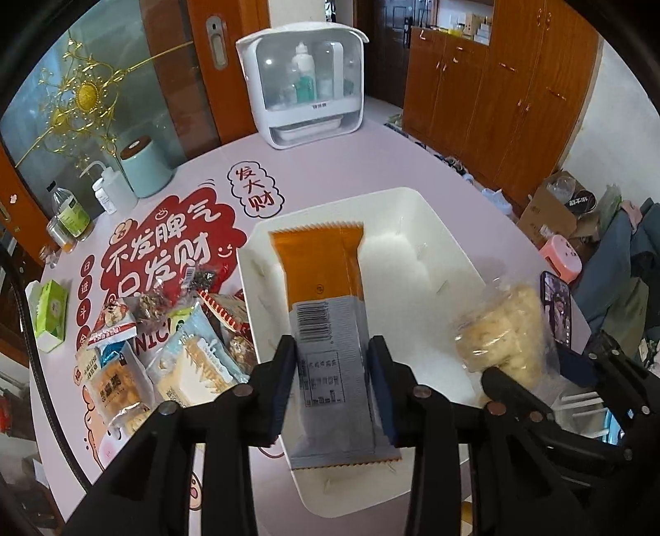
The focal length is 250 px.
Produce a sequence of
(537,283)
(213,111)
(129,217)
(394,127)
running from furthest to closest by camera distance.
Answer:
(394,127)
(213,111)
(129,217)
(537,283)

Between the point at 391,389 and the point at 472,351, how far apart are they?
67 mm

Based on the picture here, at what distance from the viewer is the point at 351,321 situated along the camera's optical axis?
0.379 ft

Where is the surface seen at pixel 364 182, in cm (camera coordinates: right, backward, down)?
(6.9, -46.4, -18.9)

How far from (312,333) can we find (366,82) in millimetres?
3538

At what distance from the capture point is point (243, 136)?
0.617 metres

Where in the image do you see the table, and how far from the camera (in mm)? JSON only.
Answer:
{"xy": [371, 152], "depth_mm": 522}

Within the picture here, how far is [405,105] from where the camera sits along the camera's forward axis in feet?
5.873

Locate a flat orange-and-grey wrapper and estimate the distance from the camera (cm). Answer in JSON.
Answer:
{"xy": [325, 313], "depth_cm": 11.8}

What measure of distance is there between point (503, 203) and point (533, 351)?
5.883ft

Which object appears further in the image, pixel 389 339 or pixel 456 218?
pixel 456 218

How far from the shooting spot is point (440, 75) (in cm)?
129.7

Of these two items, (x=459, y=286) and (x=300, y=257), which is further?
(x=459, y=286)

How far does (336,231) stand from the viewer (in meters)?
0.136

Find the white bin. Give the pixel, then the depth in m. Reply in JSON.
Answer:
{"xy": [449, 243], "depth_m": 0.279}

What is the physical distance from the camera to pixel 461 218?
1.341 feet

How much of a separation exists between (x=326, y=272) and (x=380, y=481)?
0.242m

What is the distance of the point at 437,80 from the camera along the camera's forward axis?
1.349m

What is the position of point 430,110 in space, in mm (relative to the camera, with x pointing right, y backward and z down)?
(828, -1600, -1366)

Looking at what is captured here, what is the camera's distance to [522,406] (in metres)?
0.085
